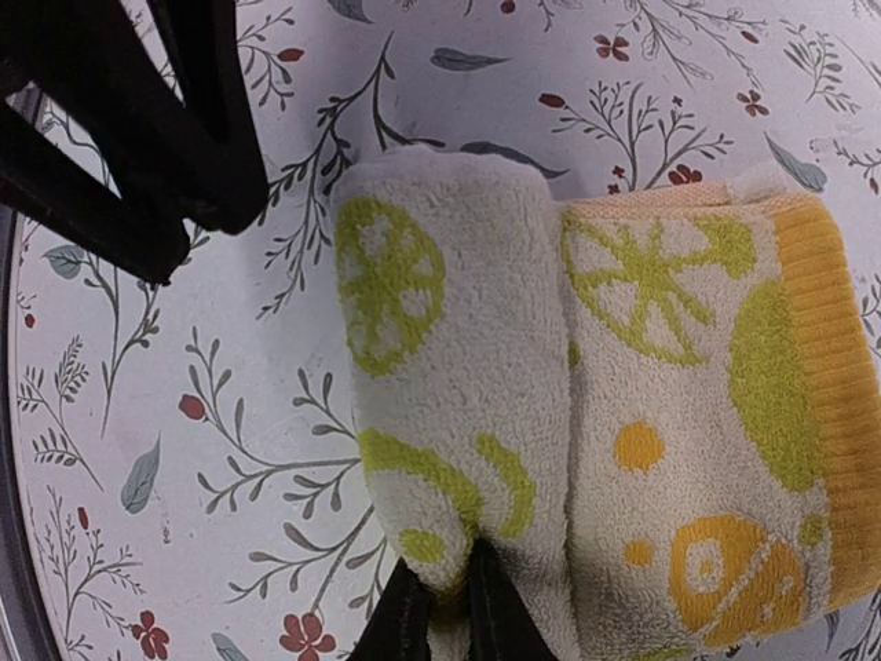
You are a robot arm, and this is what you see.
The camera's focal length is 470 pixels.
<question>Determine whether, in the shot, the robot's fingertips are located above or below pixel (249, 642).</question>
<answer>above</answer>
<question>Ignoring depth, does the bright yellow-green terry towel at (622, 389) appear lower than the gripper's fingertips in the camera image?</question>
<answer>no</answer>
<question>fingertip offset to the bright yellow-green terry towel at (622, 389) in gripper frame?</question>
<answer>0.039m to the right; 0.033m up; 0.021m forward</answer>
